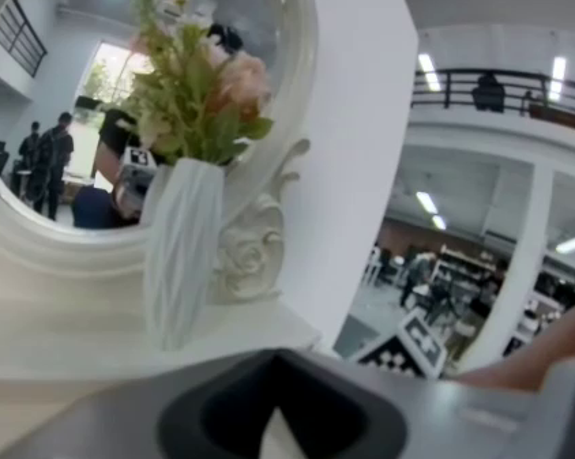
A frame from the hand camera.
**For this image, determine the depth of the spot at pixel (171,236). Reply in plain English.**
Roughly 6.6 inches.

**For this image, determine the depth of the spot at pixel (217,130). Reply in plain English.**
Roughly 6.9 inches.

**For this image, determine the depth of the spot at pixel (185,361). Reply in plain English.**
Roughly 7.3 inches.

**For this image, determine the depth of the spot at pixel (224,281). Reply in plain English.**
Roughly 12.6 inches.

